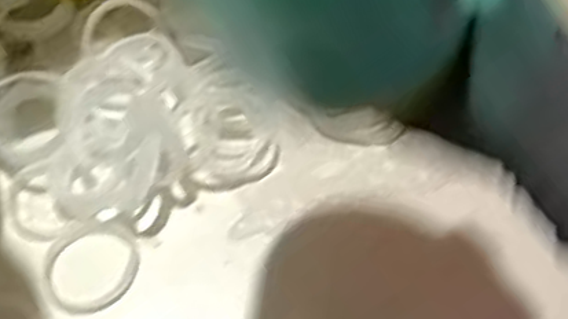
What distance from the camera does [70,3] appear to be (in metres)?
0.703

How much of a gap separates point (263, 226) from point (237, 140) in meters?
0.068

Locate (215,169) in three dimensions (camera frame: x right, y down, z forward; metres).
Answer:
(-0.051, 0.008, 0.647)

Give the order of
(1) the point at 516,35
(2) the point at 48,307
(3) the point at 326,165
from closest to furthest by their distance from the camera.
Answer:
(1) the point at 516,35, (2) the point at 48,307, (3) the point at 326,165

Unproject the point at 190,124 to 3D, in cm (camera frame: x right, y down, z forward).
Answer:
(-6.8, -2.6, 64.3)

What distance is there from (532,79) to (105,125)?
357 mm

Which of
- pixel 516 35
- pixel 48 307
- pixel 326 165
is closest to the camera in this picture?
pixel 516 35

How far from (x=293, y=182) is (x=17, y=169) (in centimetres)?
20.2

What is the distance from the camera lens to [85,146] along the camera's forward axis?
640mm

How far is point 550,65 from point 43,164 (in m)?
0.393

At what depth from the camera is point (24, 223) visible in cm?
61.8

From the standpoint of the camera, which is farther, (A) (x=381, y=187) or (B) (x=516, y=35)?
(A) (x=381, y=187)

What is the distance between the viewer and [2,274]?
1.946 feet

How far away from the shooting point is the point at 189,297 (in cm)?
59.4

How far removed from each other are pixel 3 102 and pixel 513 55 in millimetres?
413

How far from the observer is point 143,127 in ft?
2.060

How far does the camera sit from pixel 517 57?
0.386 metres

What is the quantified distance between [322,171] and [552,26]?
0.283 m

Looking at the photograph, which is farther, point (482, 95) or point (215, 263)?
point (215, 263)

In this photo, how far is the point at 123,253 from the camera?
60.6cm

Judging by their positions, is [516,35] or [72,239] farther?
[72,239]

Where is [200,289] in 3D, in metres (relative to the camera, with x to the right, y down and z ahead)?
(-0.057, 0.089, 0.597)

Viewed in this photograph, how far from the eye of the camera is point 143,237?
61.6 centimetres
